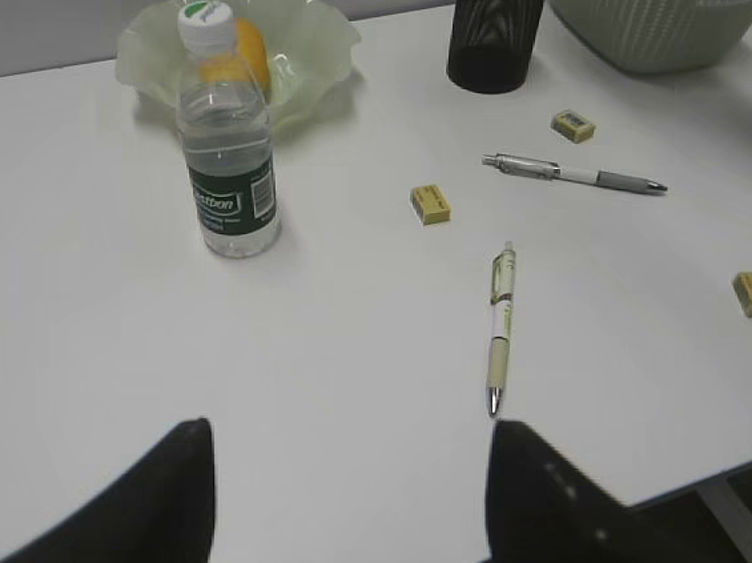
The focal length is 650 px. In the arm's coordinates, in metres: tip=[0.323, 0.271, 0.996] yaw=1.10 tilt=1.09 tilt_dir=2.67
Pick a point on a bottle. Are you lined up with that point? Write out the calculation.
Bottle: pixel (222, 116)
Where the gripper would land if lowered vertically: below the picture
Error right in the picture ≈ -0.072 m
Error up in the picture ≈ 0.291 m
Picture right, in the arm's axes = (cos(yaw), sin(yaw)) = (cos(1.10), sin(1.10)) = (0.454, 0.891)
Picture up, in the arm's axes = (-sin(yaw), cos(yaw)) = (-0.891, 0.454)
Move = error right × picture right + error up × picture up = -0.072 × (0.454, 0.891) + 0.291 × (-0.891, 0.454) = (-0.292, 0.068) m
New position = tip + move = (0.323, 0.271) + (-0.292, 0.068) = (0.031, 0.339) m
Distance to move = √((-0.292)² + 0.068²) = 0.300 m
Lined up (within 0.02 m)? 0.300 ≥ 0.02, so no
